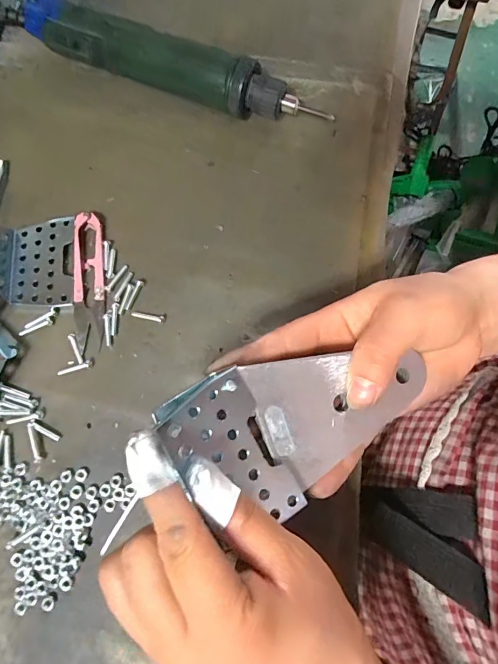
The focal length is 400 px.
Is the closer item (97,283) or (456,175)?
(97,283)

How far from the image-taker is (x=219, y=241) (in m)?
0.298

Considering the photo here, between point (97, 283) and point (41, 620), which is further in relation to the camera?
point (97, 283)

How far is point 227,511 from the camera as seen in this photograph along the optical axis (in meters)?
0.156

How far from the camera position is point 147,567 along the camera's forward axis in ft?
0.488

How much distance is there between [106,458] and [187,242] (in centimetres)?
15.8

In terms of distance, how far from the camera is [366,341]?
7.39 inches

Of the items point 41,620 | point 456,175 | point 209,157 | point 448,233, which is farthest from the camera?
point 456,175

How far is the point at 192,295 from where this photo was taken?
285 millimetres

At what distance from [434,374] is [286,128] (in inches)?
8.87

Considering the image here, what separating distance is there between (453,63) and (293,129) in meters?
0.996

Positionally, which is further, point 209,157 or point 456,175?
point 456,175

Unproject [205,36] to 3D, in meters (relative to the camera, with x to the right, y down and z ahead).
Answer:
(-0.040, -0.268, 0.359)

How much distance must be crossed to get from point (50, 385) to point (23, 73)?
28.1 centimetres

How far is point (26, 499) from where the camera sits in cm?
24.8

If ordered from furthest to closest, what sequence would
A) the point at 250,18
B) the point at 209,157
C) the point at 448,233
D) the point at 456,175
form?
the point at 456,175, the point at 448,233, the point at 250,18, the point at 209,157

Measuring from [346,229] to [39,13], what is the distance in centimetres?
29.9

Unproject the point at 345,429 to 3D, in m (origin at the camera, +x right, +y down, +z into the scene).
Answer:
(0.048, 0.048, 0.202)

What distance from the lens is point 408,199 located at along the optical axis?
0.930 metres

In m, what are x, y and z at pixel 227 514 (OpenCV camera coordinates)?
(-0.008, 0.069, 0.156)

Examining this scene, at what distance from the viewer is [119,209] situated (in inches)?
12.13

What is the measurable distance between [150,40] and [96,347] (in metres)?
0.239

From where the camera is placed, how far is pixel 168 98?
1.079ft
